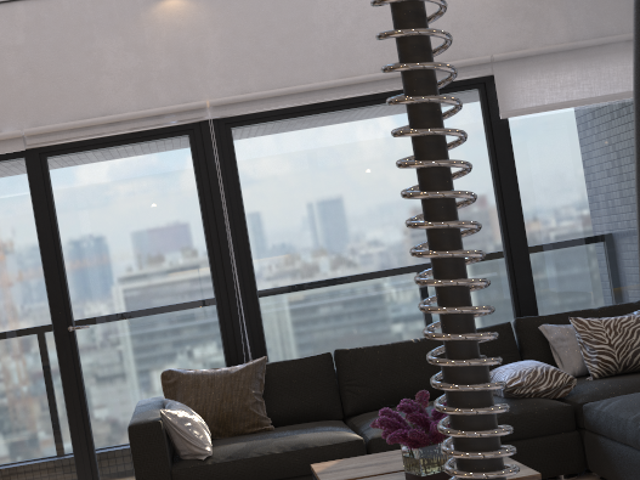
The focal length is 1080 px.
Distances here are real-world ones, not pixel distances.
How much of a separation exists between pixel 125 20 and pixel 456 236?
19.4 ft

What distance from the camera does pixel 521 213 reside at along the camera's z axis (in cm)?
632

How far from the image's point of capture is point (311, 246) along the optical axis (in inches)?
244

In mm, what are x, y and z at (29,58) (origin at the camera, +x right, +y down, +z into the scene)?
(-1621, -1013, 5951)

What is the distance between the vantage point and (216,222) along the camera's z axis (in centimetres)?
608

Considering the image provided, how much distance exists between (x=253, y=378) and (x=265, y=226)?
107 cm

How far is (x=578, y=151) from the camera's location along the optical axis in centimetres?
639

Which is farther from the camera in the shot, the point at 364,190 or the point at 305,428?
the point at 364,190

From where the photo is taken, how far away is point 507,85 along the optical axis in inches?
246

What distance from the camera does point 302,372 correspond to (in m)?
5.59

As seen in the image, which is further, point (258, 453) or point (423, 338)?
point (423, 338)

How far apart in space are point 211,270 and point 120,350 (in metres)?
0.69

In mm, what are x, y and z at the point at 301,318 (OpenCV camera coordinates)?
(-106, 453, 6171)

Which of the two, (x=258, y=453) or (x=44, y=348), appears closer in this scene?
(x=258, y=453)

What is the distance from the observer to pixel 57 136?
19.5 feet

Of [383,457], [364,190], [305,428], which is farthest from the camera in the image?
[364,190]

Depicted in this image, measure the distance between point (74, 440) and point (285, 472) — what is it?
1.68 meters

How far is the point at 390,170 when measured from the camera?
6.26 metres

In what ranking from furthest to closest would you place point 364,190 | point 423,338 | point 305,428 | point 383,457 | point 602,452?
point 364,190 → point 423,338 → point 305,428 → point 602,452 → point 383,457

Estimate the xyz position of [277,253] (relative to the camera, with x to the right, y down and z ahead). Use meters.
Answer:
(-0.24, 0.08, 6.17)

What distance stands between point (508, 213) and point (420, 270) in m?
0.59

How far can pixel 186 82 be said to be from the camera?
6050 mm

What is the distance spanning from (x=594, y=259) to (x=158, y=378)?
2.60 metres
